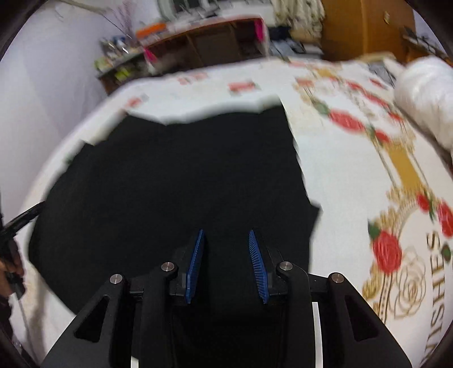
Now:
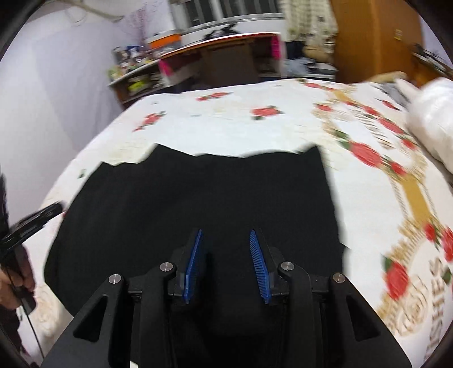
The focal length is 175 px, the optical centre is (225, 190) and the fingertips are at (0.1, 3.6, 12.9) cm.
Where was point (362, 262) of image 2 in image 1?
[342, 227]
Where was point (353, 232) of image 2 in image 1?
[331, 196]
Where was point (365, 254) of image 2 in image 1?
[345, 220]
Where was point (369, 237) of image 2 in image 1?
[350, 202]
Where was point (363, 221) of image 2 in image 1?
[343, 186]
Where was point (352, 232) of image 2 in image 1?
[330, 196]
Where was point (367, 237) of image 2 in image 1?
[348, 202]
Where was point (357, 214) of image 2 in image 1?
[336, 178]
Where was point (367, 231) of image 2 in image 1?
[348, 196]
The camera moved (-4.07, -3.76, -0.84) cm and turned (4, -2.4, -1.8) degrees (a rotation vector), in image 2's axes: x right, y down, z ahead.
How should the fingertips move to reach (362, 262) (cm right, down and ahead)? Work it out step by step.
Match in image 1: (342, 227)
Lens distortion: too large to triangulate
Depth by eye: about 18.4 cm
Right of the camera: about 20.6 cm
Down from the camera: about 10.8 cm
Offset = (right, down, depth) - fingertips = (20.6, 10.8, 18.4) - (0.1, 3.6, 12.9) = (20.5, 7.2, 5.5) cm
Between the fingers? no
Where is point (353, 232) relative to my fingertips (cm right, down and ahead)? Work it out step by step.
Match in image 1: (331, 196)
Lens distortion: too large to triangulate
Depth by eye: about 21.9 cm
Right of the camera: about 20.7 cm
Down from the camera: about 6.8 cm
Offset = (right, down, depth) - fingertips = (20.7, 6.8, 21.9) - (0.1, 3.6, 12.9) = (20.6, 3.2, 9.0) cm
Between the fingers? no
